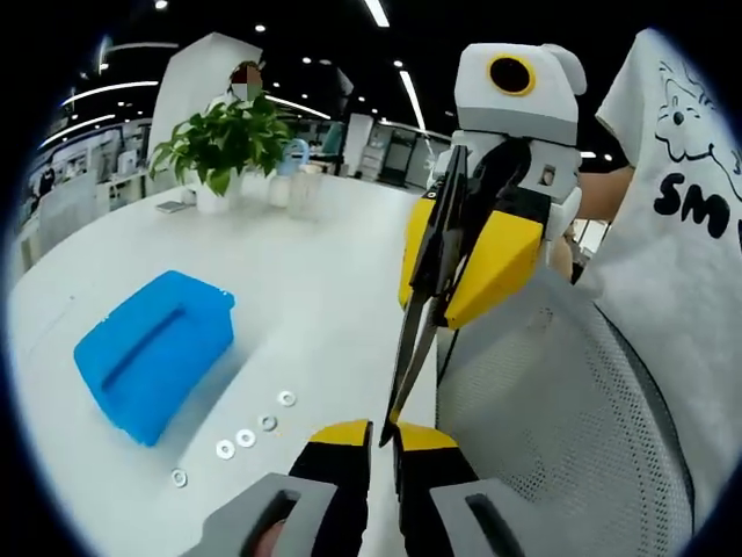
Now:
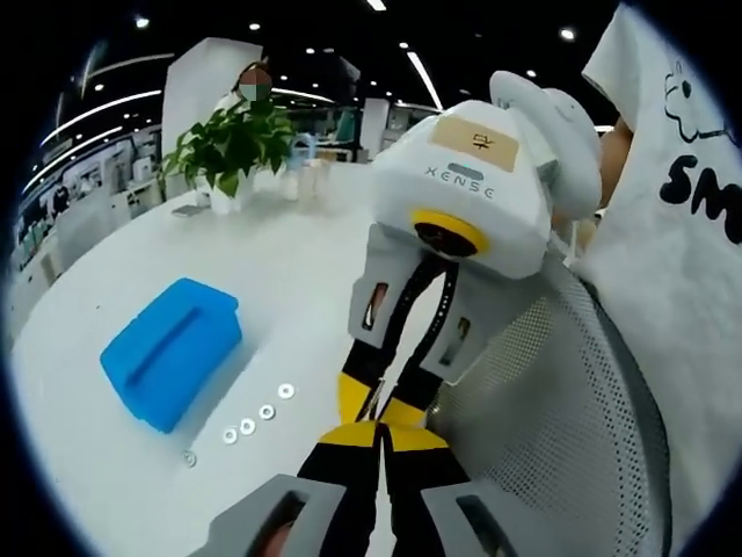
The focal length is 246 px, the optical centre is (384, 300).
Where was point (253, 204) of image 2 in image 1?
[239, 208]
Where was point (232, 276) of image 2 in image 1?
[220, 276]
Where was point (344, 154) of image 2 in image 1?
[326, 167]
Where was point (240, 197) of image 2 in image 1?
[229, 197]
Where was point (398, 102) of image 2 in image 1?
[382, 120]
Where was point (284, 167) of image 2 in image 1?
[275, 172]
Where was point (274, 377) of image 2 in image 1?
[271, 384]
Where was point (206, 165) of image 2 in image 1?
[200, 158]
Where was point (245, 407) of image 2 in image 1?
[241, 417]
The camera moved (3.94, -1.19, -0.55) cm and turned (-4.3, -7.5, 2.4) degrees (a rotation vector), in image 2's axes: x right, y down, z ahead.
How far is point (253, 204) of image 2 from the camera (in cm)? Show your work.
In image 1: (239, 208)
Lens distortion: too large to triangulate
Estimated depth ≈ 61.8 cm
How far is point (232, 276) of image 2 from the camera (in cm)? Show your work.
In image 1: (220, 276)
Lens distortion: too large to triangulate
Estimated depth ≈ 34.3 cm
